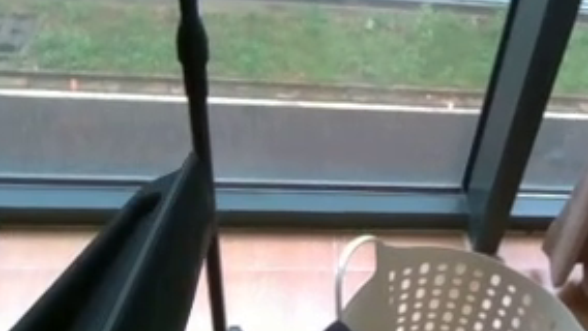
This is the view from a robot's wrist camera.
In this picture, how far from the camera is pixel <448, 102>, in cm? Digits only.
164.0

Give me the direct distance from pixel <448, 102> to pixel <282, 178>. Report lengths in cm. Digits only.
45.8

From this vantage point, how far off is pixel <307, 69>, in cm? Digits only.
154.6

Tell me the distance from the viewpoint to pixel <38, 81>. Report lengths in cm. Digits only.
152.4

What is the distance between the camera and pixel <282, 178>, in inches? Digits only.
68.2

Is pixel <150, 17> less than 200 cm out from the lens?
Yes

